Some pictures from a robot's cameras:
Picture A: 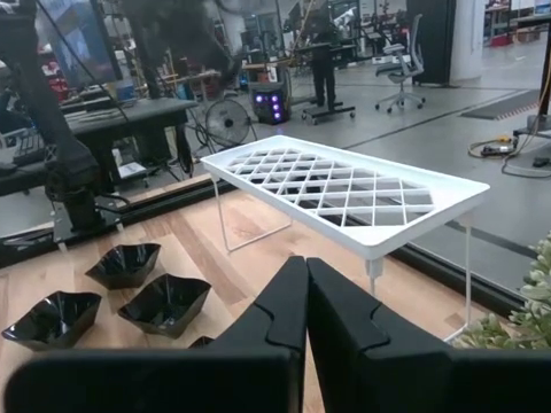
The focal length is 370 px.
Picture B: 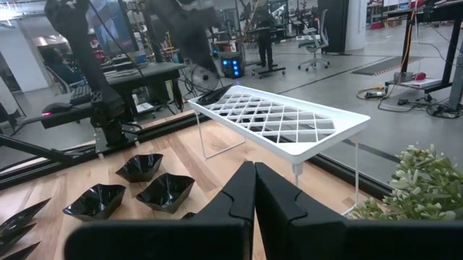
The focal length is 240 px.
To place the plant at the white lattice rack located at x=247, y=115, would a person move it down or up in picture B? up
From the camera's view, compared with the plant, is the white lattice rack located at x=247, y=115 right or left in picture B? left
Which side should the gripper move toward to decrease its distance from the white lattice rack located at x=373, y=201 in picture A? right
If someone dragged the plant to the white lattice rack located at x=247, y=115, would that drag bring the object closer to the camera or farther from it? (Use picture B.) farther
